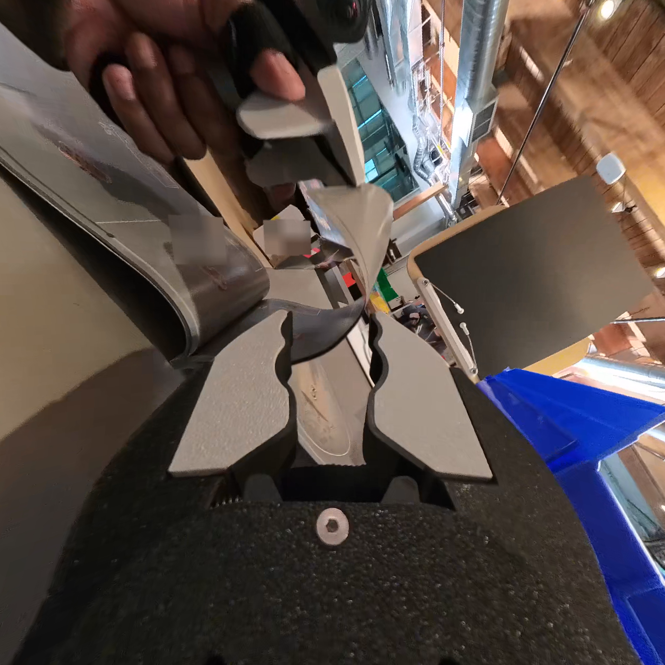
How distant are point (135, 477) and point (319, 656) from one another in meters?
0.048

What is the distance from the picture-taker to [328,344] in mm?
144

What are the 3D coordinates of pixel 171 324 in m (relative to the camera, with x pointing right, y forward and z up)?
(-0.102, 0.177, 0.005)

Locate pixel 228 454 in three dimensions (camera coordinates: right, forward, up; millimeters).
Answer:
(-24, 65, -28)

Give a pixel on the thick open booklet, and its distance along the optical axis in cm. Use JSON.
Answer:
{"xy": [108, 187], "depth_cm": 17.2}

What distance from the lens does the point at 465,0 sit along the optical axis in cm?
263.1

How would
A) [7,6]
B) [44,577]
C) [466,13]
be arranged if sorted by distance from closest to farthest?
[44,577]
[7,6]
[466,13]

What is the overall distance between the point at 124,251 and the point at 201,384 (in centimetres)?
10.5

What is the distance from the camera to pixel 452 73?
15.269 ft

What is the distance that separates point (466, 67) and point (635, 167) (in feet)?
6.731

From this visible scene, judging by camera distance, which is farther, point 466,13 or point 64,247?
point 466,13

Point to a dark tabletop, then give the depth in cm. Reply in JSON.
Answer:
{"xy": [522, 269], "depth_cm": 53.9}

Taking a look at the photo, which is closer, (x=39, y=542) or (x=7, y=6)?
(x=39, y=542)

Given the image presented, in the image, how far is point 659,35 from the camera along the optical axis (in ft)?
7.102

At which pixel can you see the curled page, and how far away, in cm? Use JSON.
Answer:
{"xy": [356, 223], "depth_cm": 14.6}

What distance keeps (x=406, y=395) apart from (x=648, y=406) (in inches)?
7.57

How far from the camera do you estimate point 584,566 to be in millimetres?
49

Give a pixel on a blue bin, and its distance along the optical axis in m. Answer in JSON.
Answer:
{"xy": [575, 450], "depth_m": 0.168}

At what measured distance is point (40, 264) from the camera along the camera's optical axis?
5.04 inches

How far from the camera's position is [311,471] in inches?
7.58

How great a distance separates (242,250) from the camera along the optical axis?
245 mm
